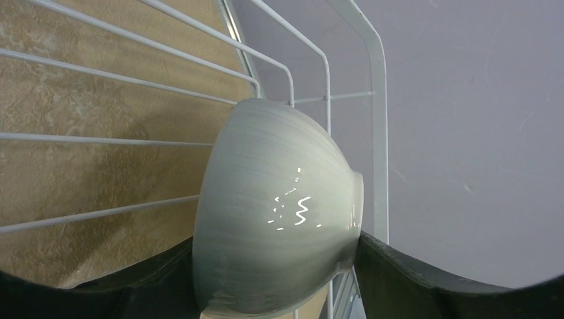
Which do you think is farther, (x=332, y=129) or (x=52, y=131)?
(x=332, y=129)

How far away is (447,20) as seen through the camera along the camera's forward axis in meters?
0.221

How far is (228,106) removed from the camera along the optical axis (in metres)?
0.236

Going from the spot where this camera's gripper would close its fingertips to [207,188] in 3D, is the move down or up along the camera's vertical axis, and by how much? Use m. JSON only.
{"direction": "up", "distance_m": 0.028}

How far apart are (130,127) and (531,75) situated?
28.8cm

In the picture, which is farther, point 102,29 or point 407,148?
point 407,148

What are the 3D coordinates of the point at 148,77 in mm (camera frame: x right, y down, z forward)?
(-84, -52, 174)

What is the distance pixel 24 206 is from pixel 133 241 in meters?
0.055

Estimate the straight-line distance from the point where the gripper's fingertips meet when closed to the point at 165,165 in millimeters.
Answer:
90

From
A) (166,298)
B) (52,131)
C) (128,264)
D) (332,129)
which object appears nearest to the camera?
(166,298)

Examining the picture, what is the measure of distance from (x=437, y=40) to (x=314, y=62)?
0.354ft

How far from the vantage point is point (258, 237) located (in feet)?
0.300

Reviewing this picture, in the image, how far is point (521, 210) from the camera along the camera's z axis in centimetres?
28.8

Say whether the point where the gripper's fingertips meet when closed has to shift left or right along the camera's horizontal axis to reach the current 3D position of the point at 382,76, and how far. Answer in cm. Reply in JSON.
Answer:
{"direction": "right", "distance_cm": 6.7}

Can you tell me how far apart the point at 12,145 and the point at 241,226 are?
10.7 cm

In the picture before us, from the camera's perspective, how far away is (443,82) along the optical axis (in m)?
0.249

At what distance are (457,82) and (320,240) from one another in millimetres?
218

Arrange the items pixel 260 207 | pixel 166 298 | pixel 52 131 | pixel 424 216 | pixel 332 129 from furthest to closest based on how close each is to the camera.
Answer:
1. pixel 424 216
2. pixel 332 129
3. pixel 52 131
4. pixel 260 207
5. pixel 166 298

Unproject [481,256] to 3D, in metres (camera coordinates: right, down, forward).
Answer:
(0.233, 0.112, 0.342)

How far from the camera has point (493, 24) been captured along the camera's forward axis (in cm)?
21.2

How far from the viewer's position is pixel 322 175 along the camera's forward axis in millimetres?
106

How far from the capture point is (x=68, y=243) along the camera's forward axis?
0.136 metres

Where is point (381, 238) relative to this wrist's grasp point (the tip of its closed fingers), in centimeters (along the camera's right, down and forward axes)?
(6.8, 1.7, 5.3)

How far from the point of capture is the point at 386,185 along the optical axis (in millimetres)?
197

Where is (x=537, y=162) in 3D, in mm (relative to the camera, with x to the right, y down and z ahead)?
(224, -1, 255)

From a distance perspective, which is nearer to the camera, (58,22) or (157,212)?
(58,22)

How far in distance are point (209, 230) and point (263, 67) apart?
23.2cm
